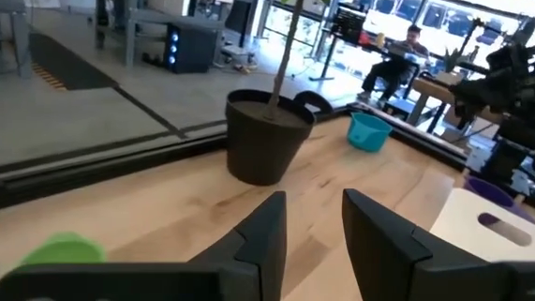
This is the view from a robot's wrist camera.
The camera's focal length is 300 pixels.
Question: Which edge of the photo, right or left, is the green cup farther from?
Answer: Right

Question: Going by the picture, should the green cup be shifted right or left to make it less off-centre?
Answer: Right

